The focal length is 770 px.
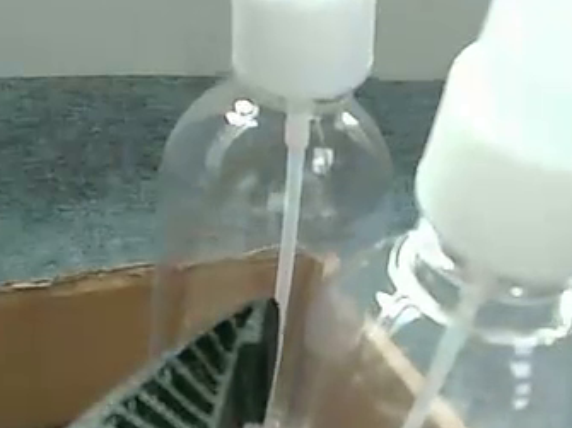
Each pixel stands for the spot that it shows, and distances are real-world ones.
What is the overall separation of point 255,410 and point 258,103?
48 millimetres

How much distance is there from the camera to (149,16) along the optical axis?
34.1 cm

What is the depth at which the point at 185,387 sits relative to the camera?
0.11 meters

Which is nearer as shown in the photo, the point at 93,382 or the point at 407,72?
the point at 93,382

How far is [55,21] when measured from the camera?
1.080 ft

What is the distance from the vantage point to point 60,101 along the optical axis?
12.61 inches

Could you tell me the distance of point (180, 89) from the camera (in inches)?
13.70

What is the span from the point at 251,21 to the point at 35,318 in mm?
88

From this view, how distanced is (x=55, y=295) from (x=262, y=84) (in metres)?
0.08

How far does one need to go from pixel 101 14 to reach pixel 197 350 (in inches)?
10.00

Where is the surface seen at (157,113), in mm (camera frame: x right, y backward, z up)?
(-54, -327, 43)

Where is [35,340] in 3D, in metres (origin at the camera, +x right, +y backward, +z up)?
(-0.053, -0.172, -0.027)

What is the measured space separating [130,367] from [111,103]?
0.551ft

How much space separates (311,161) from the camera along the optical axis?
0.13 m

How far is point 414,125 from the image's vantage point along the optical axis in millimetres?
364

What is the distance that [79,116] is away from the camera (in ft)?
1.03

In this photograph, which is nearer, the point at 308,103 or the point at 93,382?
the point at 308,103

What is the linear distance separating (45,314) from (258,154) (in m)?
0.07

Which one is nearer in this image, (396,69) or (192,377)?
(192,377)

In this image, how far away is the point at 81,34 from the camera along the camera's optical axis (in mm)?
336

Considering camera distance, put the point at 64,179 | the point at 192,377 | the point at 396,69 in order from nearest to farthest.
the point at 192,377 < the point at 64,179 < the point at 396,69

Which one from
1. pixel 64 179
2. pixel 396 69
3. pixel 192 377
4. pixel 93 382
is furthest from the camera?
pixel 396 69

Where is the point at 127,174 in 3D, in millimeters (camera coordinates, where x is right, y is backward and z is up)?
(-58, -285, 14)
